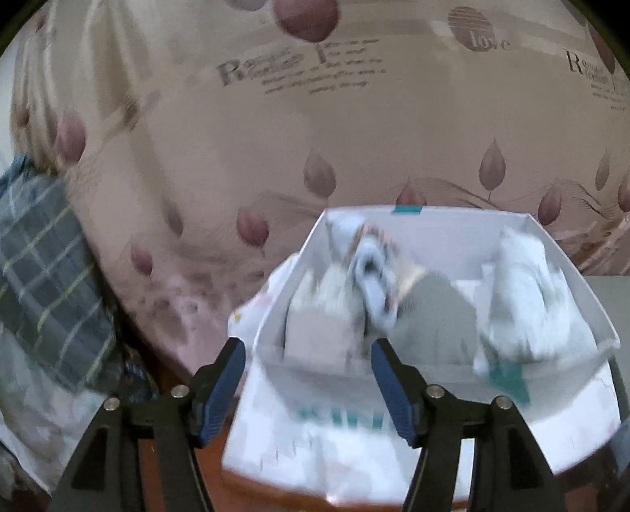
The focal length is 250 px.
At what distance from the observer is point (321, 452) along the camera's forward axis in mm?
171

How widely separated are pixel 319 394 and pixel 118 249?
22.39 inches

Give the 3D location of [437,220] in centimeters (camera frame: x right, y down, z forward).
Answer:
(15.6, -4.8, 29.3)

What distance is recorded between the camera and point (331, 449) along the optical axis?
17.3 centimetres

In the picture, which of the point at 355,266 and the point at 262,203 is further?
the point at 262,203

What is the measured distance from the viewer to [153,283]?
503 millimetres

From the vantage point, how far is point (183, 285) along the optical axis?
50.7 centimetres

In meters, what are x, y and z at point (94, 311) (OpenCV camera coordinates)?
(-0.733, 0.169, 0.575)

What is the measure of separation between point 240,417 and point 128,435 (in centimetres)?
20.2

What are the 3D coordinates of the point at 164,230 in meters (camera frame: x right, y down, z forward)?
(-0.306, -0.058, 0.446)

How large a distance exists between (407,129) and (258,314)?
0.41m

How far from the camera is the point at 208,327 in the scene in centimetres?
53.3

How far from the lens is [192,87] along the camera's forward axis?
0.31 meters

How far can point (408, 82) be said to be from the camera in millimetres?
274

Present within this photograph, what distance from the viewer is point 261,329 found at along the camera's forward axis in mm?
168

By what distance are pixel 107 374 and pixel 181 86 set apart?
80.9 centimetres

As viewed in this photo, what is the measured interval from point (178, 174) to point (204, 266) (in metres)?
0.20

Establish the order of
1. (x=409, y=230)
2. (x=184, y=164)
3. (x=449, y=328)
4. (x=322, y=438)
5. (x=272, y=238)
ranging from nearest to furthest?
(x=449, y=328) < (x=322, y=438) < (x=409, y=230) < (x=184, y=164) < (x=272, y=238)

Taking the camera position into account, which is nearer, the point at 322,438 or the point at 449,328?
the point at 449,328

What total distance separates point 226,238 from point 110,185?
0.31 m

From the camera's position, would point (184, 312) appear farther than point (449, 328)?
Yes

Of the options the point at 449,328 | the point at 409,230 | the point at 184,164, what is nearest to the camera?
the point at 449,328

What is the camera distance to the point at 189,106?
333 mm
